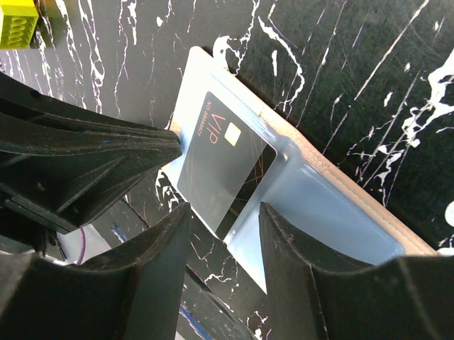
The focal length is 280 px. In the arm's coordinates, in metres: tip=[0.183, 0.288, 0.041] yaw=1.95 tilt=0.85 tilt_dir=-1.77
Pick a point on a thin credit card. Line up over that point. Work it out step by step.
Thin credit card: at (229, 159)
Going straight down, the gripper lands at: (247, 197)
Gap right in the image ≈ -0.015 m
Gap up in the image ≈ 0.020 m
Image right, in the arm's axes = (cos(yaw), sin(yaw)) = (cos(1.95), sin(1.95)) = (-0.370, 0.929)
Image up, in the arm's axes = (-sin(yaw), cos(yaw)) = (-0.929, -0.370)
Move = gap right * image right + gap up * image up = -0.015 * (-0.370, 0.929) + 0.020 * (-0.929, -0.370) = (-0.013, -0.021) m
New position = tip + move = (0.183, 0.288) + (-0.013, -0.021) = (0.170, 0.267) m
Distance to move = sqrt((-0.013)^2 + (-0.021)^2) = 0.025 m
Lined up before moving (within 0.02 m)? 0.025 >= 0.02, so no
